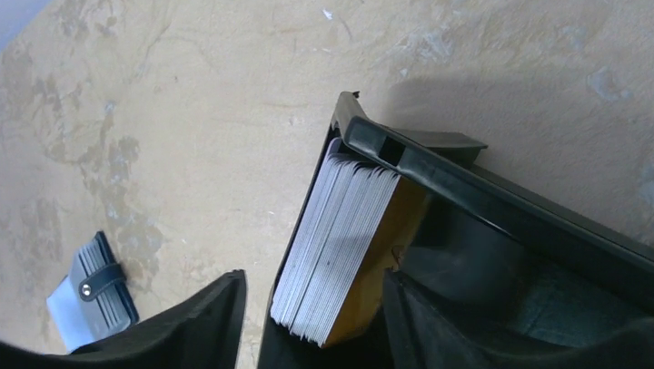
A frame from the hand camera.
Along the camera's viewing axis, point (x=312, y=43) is 22.5 cm out.
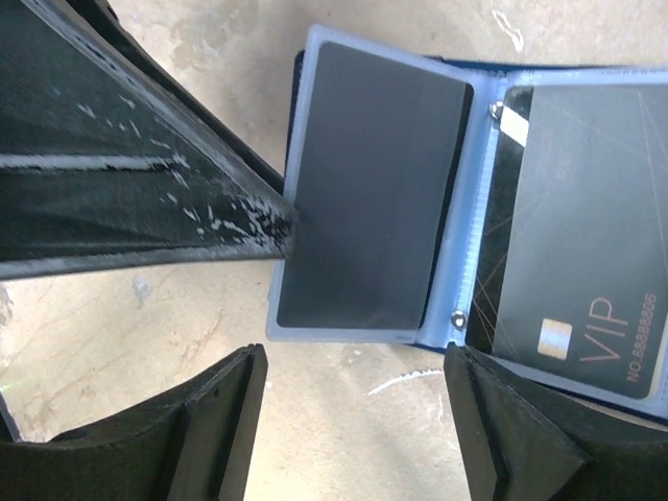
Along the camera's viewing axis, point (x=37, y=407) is 32.3 cm out.
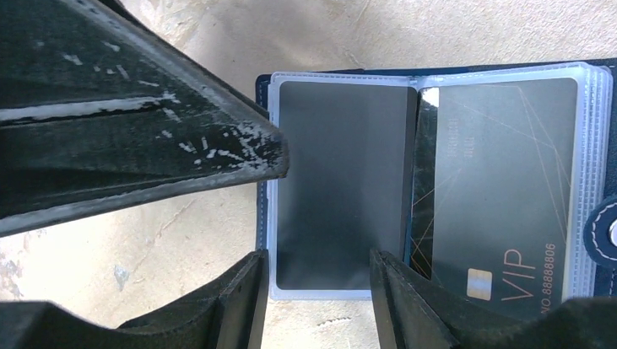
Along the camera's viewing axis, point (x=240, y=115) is 9.6 cm out.
